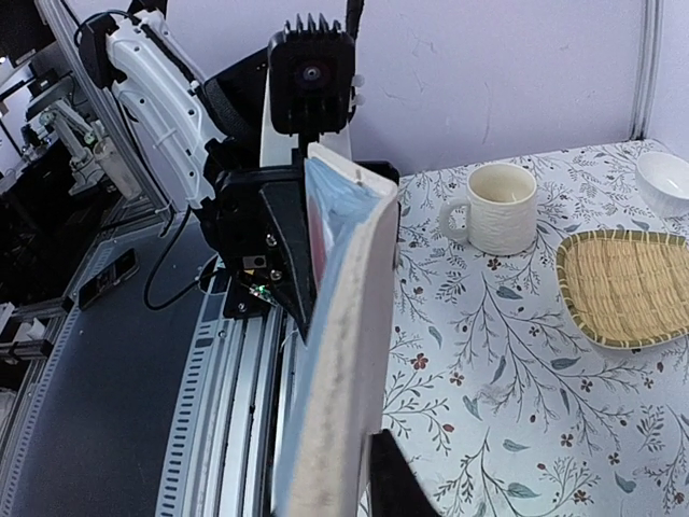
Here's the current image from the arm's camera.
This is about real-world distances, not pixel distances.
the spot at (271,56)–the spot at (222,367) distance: 40 centimetres
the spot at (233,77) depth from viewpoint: 22 centimetres
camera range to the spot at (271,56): 13 centimetres
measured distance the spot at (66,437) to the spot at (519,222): 71 centimetres
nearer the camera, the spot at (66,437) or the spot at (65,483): the spot at (65,483)
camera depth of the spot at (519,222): 41 centimetres
